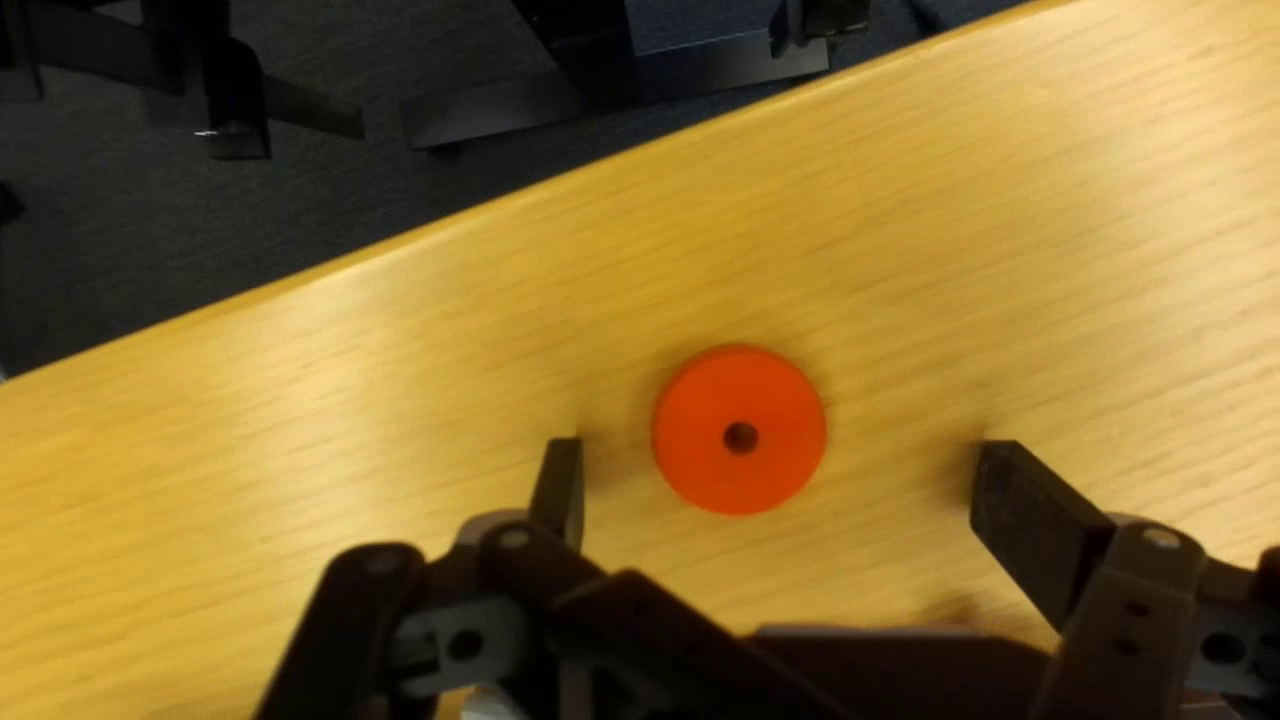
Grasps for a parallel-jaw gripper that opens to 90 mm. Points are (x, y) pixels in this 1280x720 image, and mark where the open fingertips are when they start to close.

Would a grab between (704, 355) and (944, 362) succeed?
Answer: No

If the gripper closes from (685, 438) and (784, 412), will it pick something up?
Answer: No

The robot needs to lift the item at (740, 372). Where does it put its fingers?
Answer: [[608, 463], [865, 386]]

